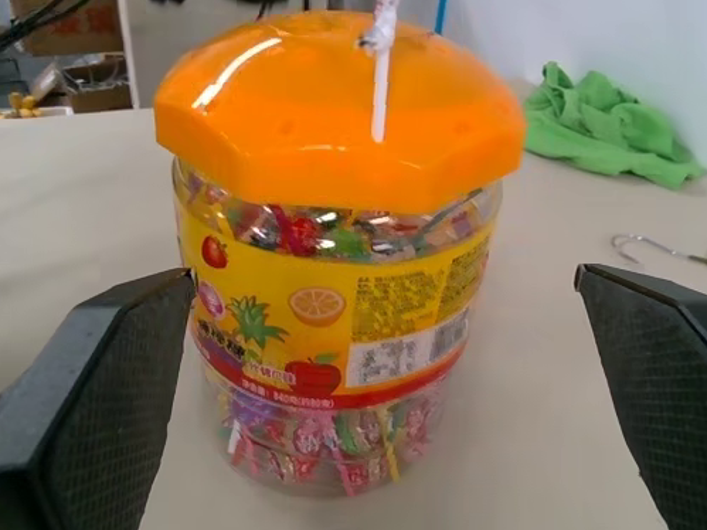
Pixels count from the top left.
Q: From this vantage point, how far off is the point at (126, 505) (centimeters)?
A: Roughly 7.4 cm.
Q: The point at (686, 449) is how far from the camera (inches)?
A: That's 2.8 in.
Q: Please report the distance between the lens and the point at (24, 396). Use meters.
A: Depth: 0.062 m.
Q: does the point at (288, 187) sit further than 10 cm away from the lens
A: Yes
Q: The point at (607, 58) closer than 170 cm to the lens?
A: Yes
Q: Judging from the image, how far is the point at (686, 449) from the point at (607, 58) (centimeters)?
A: Best guess: 85.1 cm.
